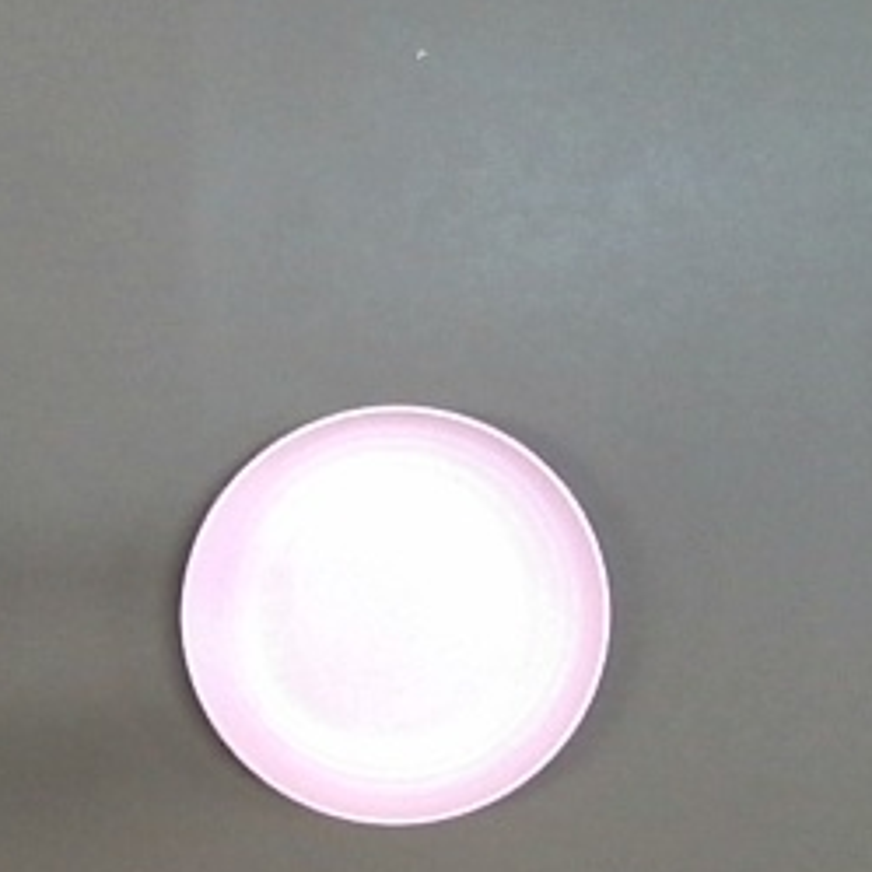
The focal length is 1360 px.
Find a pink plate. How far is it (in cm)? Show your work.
Location: (393, 593)
Endpoints: (183, 616), (607, 616)
Span in the image = 607 - 183 = 424 px
Real span ≈ 19.4 cm
Distance = focal length · real span / span in the image = 1360 · 19.4 / 424 = 62.2 cm
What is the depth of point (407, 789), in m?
0.64
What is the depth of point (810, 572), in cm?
63.0
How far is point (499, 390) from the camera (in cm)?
62.8
